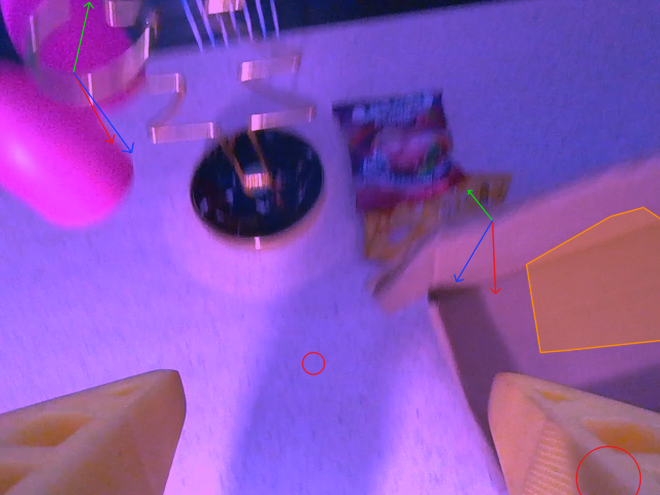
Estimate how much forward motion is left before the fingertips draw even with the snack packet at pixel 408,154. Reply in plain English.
Close to 0.367m.
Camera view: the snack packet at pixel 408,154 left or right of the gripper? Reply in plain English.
That's right.
